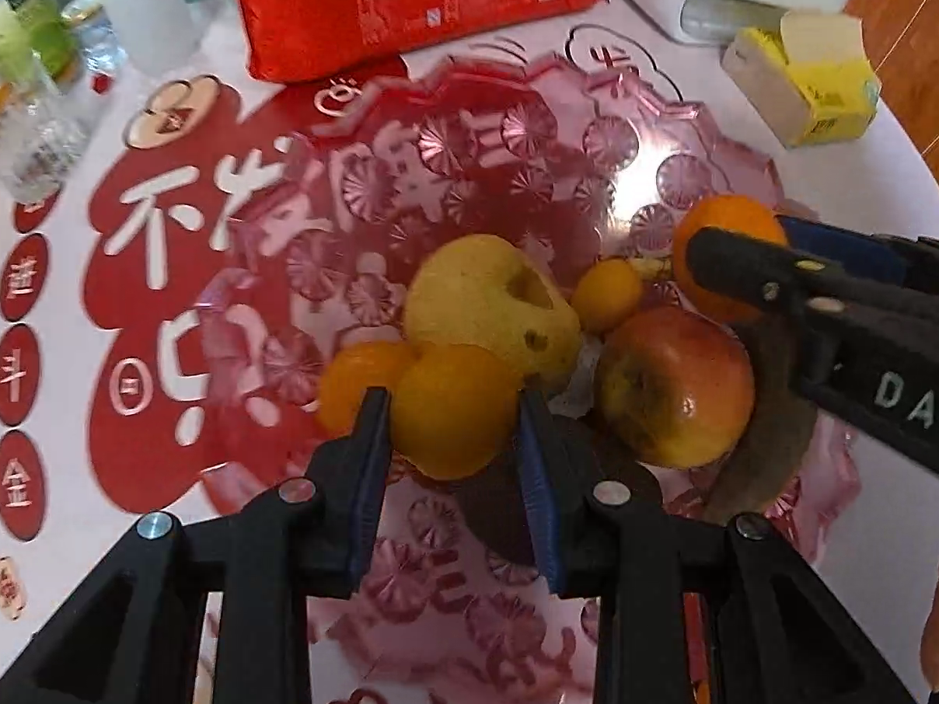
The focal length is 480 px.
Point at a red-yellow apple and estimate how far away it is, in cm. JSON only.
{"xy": [675, 385], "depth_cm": 15.5}
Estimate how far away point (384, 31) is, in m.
0.276
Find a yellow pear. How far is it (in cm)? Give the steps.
Location: (488, 300)
Endpoints: (417, 274), (580, 335)
Apparent size = √((580 − 417)² + (335 − 274)²) = 174 px
Actual size ≈ 6.5 cm
Depth = focal length × actual size / apparent size = 480 × 6.5 / 174 = 17.9 cm
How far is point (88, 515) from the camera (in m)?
0.170
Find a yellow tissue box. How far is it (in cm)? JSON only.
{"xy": [807, 90], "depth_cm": 26.3}
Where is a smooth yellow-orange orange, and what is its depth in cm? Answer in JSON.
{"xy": [453, 416], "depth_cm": 11.3}
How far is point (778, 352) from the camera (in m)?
0.161
